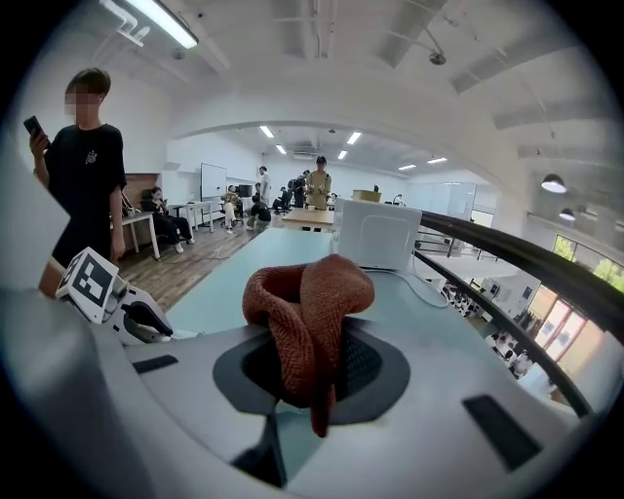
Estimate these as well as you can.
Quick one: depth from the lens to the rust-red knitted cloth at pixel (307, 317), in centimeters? about 8.3 centimeters
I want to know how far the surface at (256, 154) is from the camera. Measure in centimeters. about 580.0 centimeters
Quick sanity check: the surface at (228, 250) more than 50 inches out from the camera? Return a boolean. true
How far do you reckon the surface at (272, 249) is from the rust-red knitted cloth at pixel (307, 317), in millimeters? about 604 millimeters
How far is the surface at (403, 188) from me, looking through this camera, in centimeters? about 543.9 centimeters
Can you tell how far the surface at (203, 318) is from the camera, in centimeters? about 26.4 centimeters
